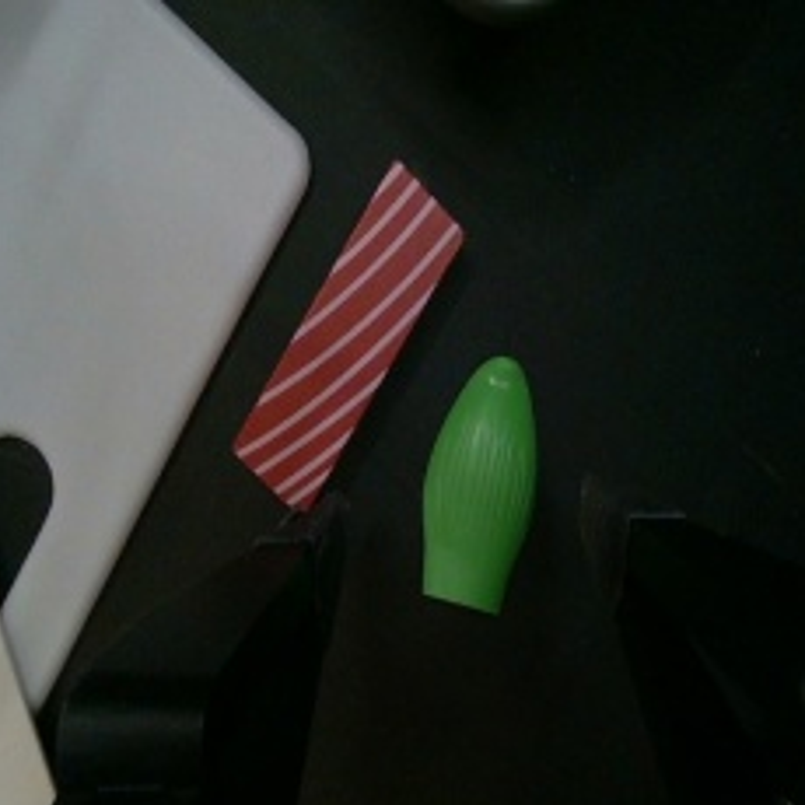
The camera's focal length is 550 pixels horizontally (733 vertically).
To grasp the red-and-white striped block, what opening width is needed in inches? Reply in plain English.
Around 1.0 inches across.
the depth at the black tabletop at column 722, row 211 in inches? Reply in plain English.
6.6 inches from the camera.
